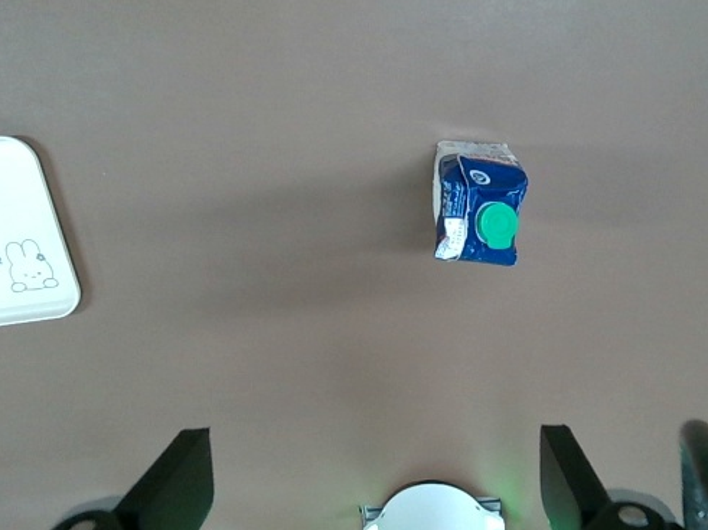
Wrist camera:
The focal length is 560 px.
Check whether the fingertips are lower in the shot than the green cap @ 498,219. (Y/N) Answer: Y
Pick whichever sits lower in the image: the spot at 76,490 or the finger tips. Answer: The spot at 76,490
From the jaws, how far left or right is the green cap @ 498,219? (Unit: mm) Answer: Right: 78 mm
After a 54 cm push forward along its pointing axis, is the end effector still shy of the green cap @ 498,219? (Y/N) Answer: N
